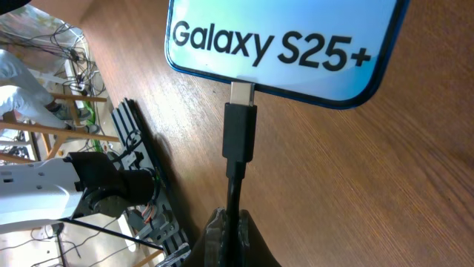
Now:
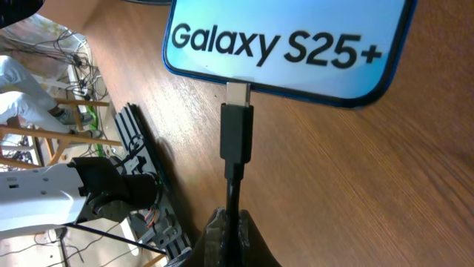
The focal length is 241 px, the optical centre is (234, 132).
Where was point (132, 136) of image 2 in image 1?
[130, 131]
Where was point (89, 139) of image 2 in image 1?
[86, 134]
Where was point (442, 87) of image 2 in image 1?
[441, 84]
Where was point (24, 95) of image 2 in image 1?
[20, 89]
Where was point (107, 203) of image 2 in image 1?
[104, 198]
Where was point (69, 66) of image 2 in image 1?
[67, 61]
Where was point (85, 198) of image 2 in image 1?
[81, 193]
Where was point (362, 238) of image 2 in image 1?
[359, 235]
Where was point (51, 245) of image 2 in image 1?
[48, 241]
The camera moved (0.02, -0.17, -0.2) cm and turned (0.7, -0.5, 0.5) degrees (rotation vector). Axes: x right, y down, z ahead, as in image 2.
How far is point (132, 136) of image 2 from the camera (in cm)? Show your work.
In image 1: (130, 131)
Lens distortion: small
Corrected for the turn = (130, 131) rotated by (-0.7, 0.5, -0.5) degrees = (132, 135)
Disparity in y = 135 - 136 = -1 px, too small to triangulate
Depth ≈ 49.2 cm
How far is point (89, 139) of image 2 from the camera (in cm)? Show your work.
In image 1: (86, 134)
Lens distortion: small
Corrected for the turn = (86, 134) rotated by (-0.7, 0.5, -0.5) degrees = (89, 138)
Disparity in y = 138 - 139 = -1 px, too small to triangulate
Depth ≈ 163.8 cm
